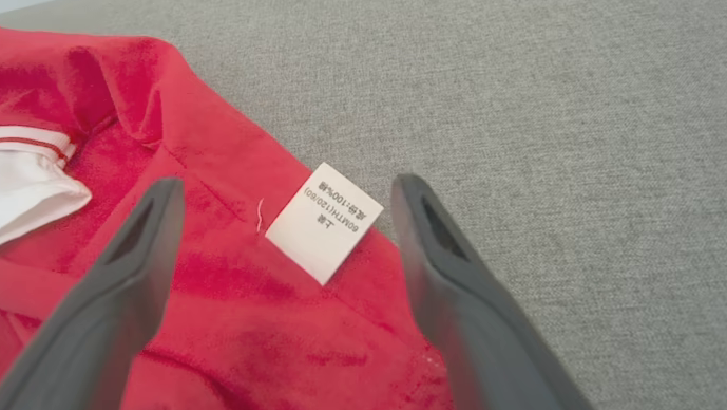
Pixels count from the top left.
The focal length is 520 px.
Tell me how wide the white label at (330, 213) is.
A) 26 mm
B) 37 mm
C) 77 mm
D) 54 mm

A

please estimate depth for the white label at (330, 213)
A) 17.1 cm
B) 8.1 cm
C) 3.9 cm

A

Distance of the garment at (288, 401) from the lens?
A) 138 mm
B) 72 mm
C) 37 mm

A

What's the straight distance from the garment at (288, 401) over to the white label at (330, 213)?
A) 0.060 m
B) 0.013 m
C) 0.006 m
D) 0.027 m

A

